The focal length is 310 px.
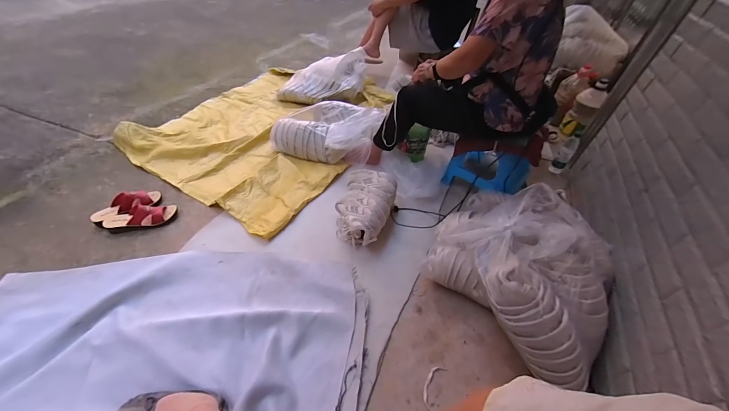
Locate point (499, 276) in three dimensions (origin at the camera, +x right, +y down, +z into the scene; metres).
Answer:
(0.359, 0.188, 0.817)

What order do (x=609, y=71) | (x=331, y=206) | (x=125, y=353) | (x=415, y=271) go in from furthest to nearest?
(x=609, y=71) > (x=331, y=206) > (x=415, y=271) > (x=125, y=353)

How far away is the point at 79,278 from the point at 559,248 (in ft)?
4.800

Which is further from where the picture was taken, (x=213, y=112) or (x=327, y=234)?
(x=213, y=112)

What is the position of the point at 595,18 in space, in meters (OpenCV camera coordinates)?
(1.460, -1.180, 1.943)

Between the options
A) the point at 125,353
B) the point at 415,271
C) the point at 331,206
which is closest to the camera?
the point at 125,353

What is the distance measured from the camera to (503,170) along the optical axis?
124.3 centimetres

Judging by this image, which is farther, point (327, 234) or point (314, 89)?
point (314, 89)

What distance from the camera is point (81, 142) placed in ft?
5.026

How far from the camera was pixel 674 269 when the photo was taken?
2.503 feet

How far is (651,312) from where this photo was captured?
0.772 m

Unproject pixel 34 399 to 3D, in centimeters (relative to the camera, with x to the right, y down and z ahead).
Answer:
(-76.1, 44.6, 70.9)

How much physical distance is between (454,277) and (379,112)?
2.794ft

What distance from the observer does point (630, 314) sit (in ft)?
2.763

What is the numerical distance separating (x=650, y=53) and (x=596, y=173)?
56.9cm

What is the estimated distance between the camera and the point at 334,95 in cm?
197.0

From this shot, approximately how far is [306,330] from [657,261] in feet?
3.211

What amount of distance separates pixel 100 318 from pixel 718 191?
160.9 centimetres

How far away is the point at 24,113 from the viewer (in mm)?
1689

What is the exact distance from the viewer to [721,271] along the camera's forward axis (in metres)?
0.638

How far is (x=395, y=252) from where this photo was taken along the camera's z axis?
1148 mm

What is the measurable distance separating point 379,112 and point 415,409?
1181 mm

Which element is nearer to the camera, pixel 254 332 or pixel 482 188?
pixel 254 332
